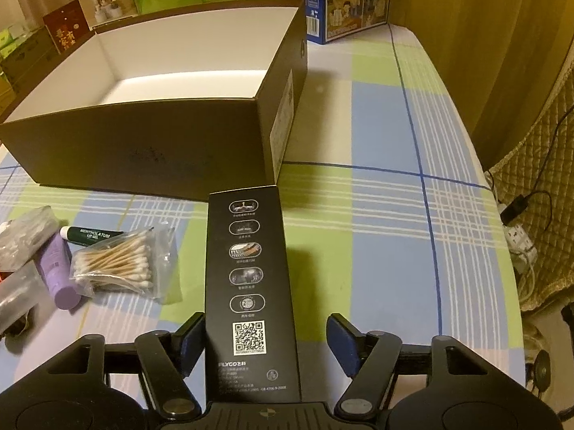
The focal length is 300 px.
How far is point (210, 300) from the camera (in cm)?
12.3
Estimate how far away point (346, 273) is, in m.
0.234
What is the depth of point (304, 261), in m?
0.243
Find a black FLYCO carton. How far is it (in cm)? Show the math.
Location: (248, 274)
Endpoints: (205, 299), (290, 293)
Size in pixels = sqrt((290 - 205)^2 + (299 - 293)^2) = 85 px
True size ≈ 3.5 cm
Depth = focal length * true size / size in pixels = 300 * 3.5 / 85 = 12.4 cm
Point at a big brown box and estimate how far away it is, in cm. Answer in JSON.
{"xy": [155, 153], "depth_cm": 23.0}
